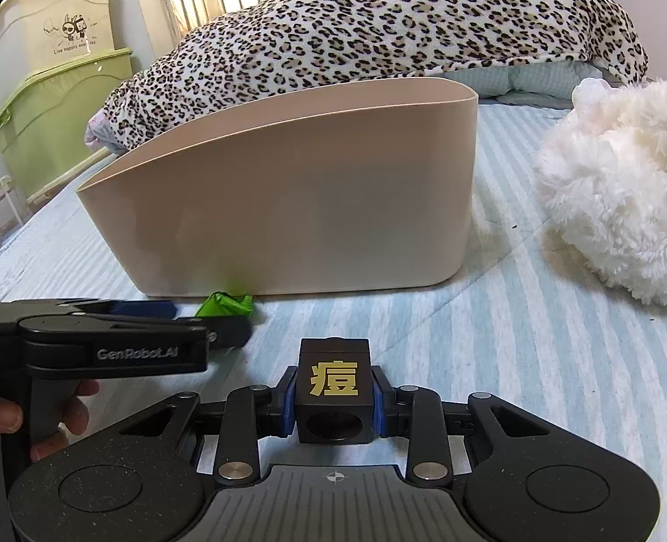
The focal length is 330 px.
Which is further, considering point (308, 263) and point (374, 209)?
point (308, 263)

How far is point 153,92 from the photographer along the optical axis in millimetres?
710

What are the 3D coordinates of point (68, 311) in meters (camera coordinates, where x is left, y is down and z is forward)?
(0.148, 0.019, 0.140)

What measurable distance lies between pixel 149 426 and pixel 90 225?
0.549m

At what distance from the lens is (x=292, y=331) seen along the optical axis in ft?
0.647

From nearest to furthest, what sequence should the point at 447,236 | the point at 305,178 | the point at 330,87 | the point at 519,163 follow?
the point at 305,178
the point at 447,236
the point at 330,87
the point at 519,163

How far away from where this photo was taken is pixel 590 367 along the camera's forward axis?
0.132 metres

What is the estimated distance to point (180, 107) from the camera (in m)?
0.710

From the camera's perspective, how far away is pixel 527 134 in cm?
41.0

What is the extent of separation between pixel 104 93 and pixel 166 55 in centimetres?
56.4

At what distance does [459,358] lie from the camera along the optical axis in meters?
0.159

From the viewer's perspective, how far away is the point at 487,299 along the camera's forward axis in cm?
18.6

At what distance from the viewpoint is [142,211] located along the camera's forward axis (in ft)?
0.596

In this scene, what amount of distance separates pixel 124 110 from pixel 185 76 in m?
0.228

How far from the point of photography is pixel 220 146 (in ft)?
0.489

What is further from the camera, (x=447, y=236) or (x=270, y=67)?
(x=270, y=67)

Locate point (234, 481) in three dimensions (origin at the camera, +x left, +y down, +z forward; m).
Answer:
(0.019, 0.040, 0.052)

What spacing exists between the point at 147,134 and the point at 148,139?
0.043 ft

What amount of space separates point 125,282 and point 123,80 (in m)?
1.442

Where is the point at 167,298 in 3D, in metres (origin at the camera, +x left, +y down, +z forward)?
(0.137, 0.021, 0.249)

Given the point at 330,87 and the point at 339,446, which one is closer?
the point at 339,446

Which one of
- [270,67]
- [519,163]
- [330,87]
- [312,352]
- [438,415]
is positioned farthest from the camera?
[270,67]

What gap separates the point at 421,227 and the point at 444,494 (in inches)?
5.64
